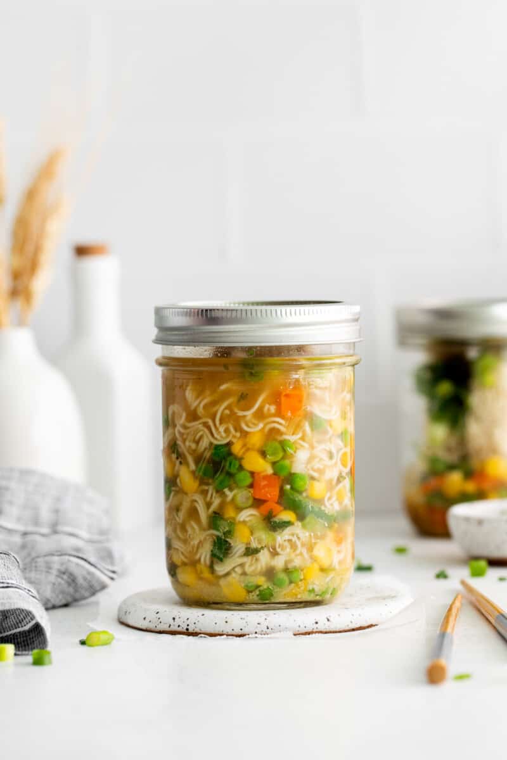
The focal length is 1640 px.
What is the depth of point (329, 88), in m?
1.088
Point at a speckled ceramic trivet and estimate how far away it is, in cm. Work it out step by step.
Pixel: (263, 622)
Opposite edges: (120, 619), (410, 601)
Apparent span = √((410 − 120)² + (619 − 601)²) = 291 px
Physical span ≈ 12.7 cm
Distance from the camera = focal length × physical span ÷ apparent span = 1640 × 12.7 ÷ 291 = 71.6 cm
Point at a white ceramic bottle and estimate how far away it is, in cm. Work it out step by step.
Pixel: (110, 391)
Opposite edges: (87, 246), (130, 528)
Apparent span = √((130 − 87)² + (528 − 246)²) = 285 px
Physical span ≈ 17.7 cm
Distance from the camera = focal length × physical span ÷ apparent span = 1640 × 17.7 ÷ 285 = 101.9 cm
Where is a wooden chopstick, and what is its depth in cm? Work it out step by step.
Pixel: (444, 643)
Opposite edges: (433, 683), (457, 593)
Apparent span = √((457 − 433)² + (683 − 593)²) = 93 px
Physical span ≈ 3.7 cm
Distance from the camera = focal length × physical span ÷ apparent span = 1640 × 3.7 ÷ 93 = 65.2 cm
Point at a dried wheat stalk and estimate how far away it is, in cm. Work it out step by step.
Pixel: (33, 228)
Opposite edges: (24, 313), (53, 151)
Apparent span = √((53 − 24)² + (313 − 151)²) = 165 px
Physical span ≈ 9.9 cm
Distance from the camera = focal length × physical span ÷ apparent span = 1640 × 9.9 ÷ 165 = 98.4 cm
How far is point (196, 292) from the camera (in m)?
1.091
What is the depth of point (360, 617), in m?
0.719
